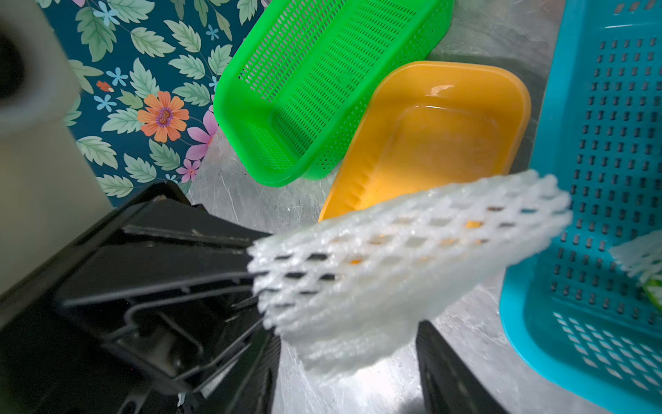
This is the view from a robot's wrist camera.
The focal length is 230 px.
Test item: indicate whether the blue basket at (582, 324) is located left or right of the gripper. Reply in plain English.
I'm going with right.
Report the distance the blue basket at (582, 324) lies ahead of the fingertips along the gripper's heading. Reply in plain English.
Roughly 6.7 cm ahead of the tips.
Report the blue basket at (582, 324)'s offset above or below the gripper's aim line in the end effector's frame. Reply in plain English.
You'd move 8.1 cm down.
